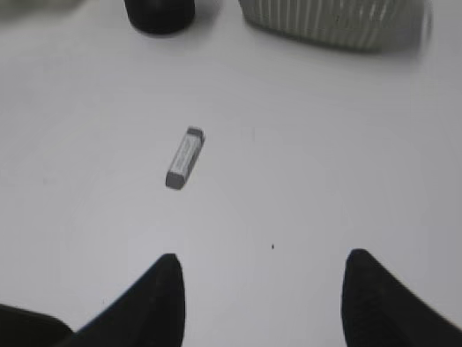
**Question:** What's the approach-axis offset to the grey-white eraser from the fingertips? A rough figure will do.
**Answer:** Close to 28 cm.

**Question:** Would you need to slide right to line up with the grey-white eraser? (yes/no)
**Answer:** no

